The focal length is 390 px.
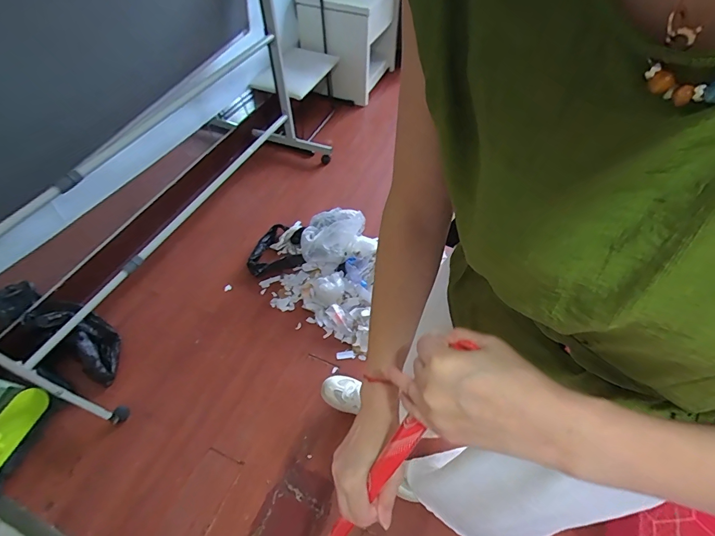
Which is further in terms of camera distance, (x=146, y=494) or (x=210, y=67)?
(x=210, y=67)

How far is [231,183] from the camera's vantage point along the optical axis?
1636 mm

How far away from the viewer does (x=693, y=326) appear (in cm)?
18.6

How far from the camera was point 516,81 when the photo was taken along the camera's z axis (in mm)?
216

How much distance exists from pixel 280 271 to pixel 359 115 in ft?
3.759

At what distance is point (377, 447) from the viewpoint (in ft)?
1.390

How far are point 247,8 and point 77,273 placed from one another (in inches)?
48.21

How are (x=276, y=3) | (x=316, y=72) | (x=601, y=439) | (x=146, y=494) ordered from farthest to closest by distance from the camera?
(x=316, y=72), (x=276, y=3), (x=146, y=494), (x=601, y=439)

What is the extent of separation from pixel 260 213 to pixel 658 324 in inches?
63.91

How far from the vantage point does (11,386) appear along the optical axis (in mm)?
1158

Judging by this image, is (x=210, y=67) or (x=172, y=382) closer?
(x=172, y=382)

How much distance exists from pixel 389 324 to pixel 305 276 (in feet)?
3.672

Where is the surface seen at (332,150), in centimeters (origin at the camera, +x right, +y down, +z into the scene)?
(-12.7, -59.2, 196.5)

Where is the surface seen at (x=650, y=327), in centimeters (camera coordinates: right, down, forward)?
(15.1, 3.1, 20.1)

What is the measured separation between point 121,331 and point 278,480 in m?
0.738

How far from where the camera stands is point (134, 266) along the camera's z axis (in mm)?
1264

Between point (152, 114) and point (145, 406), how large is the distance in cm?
90.3

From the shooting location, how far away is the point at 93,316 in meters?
1.249

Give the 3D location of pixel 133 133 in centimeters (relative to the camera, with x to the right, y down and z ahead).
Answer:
(-63.7, -38.2, 110.6)

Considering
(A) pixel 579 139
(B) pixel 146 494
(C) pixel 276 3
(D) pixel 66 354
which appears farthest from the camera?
(C) pixel 276 3

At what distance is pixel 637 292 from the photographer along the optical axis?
0.641ft

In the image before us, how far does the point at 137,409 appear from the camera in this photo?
1185 millimetres

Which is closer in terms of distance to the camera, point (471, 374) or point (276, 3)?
point (471, 374)
